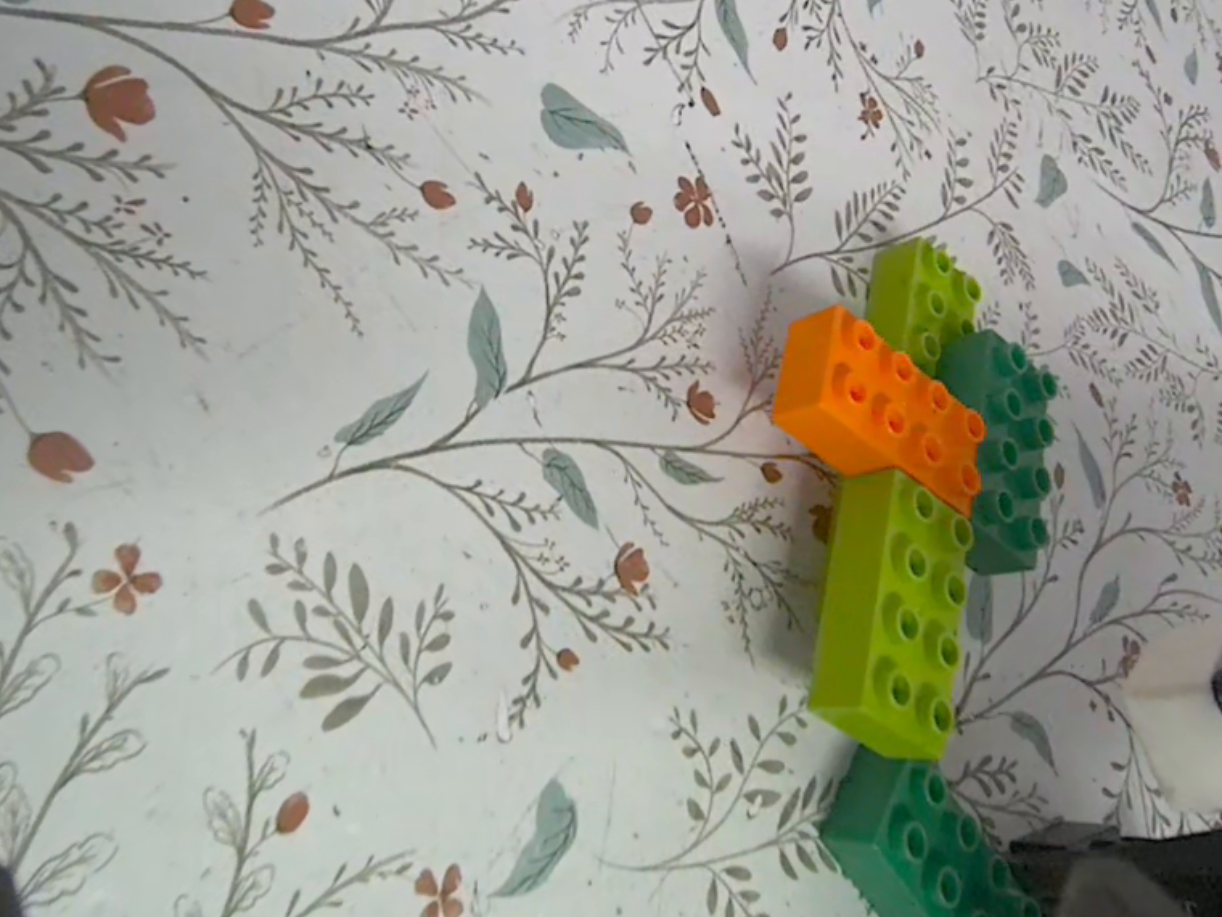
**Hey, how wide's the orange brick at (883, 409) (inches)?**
Probably around 1.5 inches.

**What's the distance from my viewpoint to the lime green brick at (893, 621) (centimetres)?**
It's 28.4 centimetres away.

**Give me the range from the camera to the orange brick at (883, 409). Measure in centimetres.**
The orange brick at (883, 409) sits about 30.3 centimetres away.

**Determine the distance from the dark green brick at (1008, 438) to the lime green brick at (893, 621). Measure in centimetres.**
Close to 8.0 centimetres.

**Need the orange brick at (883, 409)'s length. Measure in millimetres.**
Around 71 millimetres long.

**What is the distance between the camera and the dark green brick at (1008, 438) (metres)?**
0.332 metres from the camera.

